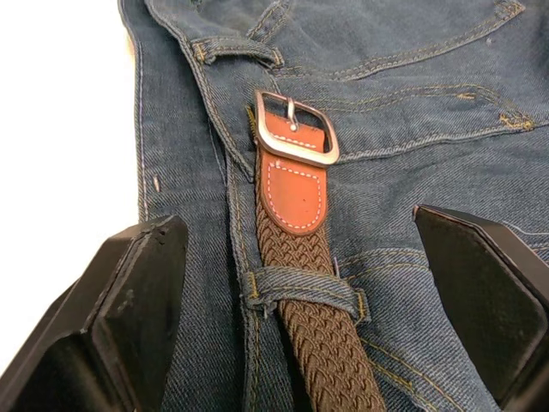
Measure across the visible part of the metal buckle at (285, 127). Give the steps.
Actual span ≈ 3.8 cm
Opposite edges: (255, 118), (337, 143)
Span in pixels = √((337 − 255)² + (143 − 118)²) = 86 px
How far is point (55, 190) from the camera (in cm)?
14.3
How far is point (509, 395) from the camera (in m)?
0.063
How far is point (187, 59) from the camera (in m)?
0.161
